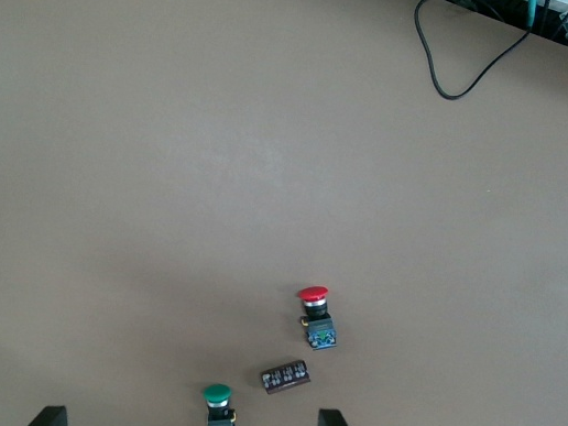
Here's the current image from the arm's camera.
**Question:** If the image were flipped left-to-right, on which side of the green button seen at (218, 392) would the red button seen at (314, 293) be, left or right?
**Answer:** Left

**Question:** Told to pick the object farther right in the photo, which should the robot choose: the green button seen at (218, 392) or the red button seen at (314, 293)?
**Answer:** The red button

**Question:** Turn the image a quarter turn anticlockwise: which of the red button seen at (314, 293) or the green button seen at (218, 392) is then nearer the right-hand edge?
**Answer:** The green button

